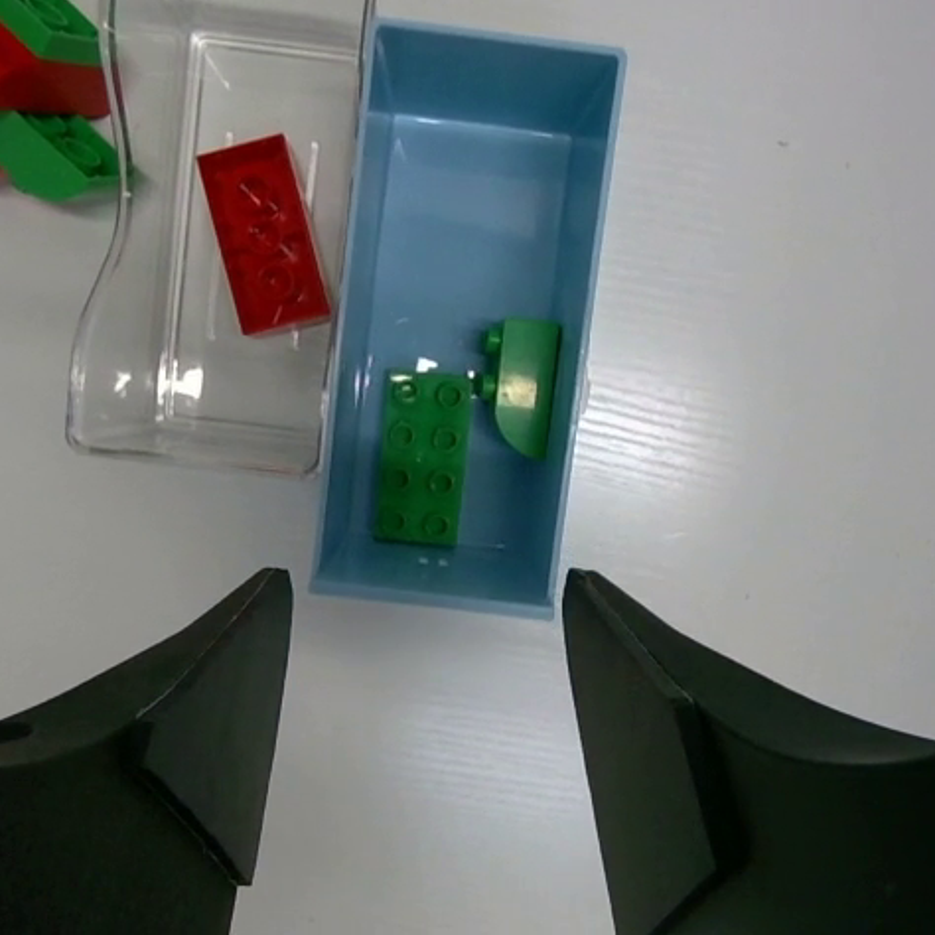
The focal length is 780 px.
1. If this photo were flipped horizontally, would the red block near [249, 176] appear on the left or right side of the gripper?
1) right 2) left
1)
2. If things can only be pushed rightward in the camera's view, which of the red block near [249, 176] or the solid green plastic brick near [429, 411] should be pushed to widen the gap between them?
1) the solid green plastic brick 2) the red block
1)
